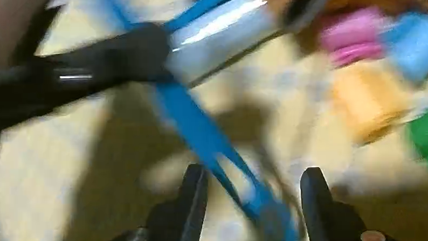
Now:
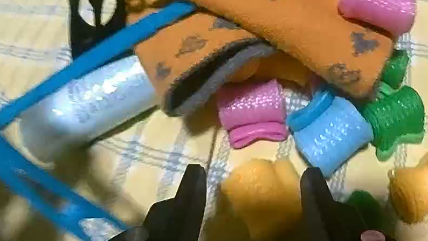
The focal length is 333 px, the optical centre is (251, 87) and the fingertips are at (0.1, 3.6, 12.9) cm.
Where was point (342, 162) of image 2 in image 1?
out of view
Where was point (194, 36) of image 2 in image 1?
out of view
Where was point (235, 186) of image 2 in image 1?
[337, 94]
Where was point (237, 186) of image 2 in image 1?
[338, 94]
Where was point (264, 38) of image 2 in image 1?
out of view
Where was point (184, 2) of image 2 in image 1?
out of view
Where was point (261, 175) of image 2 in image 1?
[359, 87]
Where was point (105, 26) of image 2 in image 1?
out of view
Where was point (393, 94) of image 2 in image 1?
out of view
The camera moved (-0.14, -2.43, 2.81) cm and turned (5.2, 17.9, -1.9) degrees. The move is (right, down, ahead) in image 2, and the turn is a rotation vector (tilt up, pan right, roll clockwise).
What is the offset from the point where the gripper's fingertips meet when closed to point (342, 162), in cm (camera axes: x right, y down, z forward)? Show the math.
Same point in image 1: out of view, so can't triangulate
Depth ≈ 14.2 cm
Right of the camera ≈ 4.0 cm
Down from the camera ≈ 3.3 cm
From the fingertips = (right, down, depth) − fingertips = (4.0, 3.3, 14.2) − (0.1, 3.6, 12.9) = (3.9, -0.3, 1.3) cm
Would the fingertips close on that exact spot? maybe
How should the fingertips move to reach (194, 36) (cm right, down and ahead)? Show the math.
Same point in image 1: out of view, so can't triangulate
Depth ≈ 14.0 cm
Right of the camera = (x − centre x) × depth ÷ focal length = (194 − 251) × 14.0 ÷ 333 = -2.4 cm
Down from the camera = (y − centre y) × depth ÷ focal length = (36 − 87) × 14.0 ÷ 333 = -2.1 cm
From the fingertips = (right, down, depth) − fingertips = (-2.4, -2.1, 14.0) − (0.1, 3.6, 12.9) = (-2.5, -5.7, 1.1) cm
Would the fingertips close on that exact spot? no
